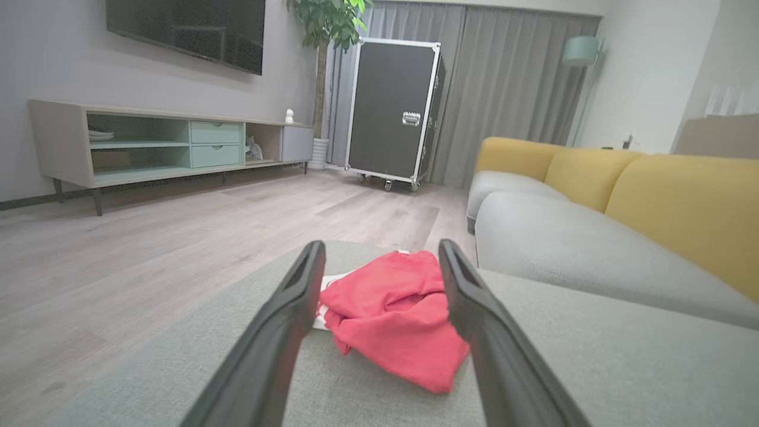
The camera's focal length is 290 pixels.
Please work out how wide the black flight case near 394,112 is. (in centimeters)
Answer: 73.5 cm
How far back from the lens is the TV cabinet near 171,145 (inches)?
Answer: 63.2 in
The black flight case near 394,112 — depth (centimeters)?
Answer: 255.0 cm
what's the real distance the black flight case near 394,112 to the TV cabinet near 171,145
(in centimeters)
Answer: 170.1 cm
